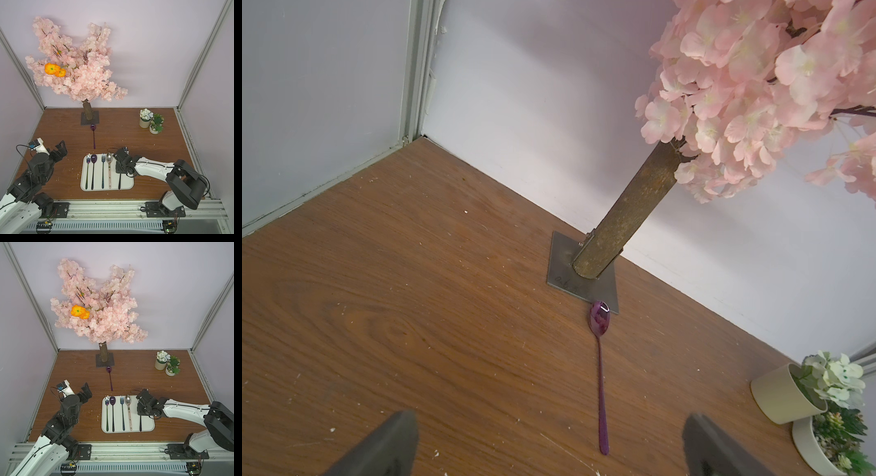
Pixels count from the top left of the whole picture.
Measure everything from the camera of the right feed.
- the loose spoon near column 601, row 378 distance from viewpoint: 39.8 cm
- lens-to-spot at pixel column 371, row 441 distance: 7.0 cm
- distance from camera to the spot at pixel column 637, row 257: 69.3 cm
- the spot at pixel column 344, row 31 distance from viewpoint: 37.1 cm
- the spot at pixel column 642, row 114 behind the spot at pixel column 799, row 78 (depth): 12.2 cm
